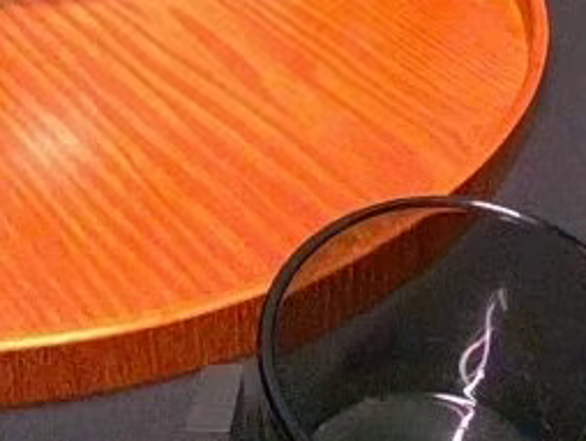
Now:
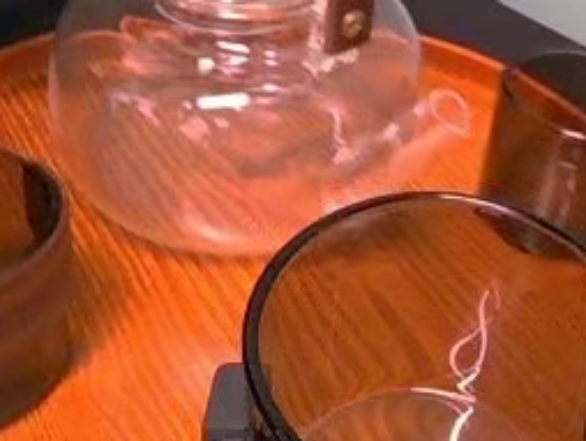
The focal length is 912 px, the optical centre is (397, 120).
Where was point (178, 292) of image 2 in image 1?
out of view
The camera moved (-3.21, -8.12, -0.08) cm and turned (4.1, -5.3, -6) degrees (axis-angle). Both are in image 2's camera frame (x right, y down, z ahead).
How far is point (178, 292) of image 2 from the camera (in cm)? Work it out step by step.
Same point in image 1: out of view, so can't triangulate
Depth by eye: about 31.7 cm
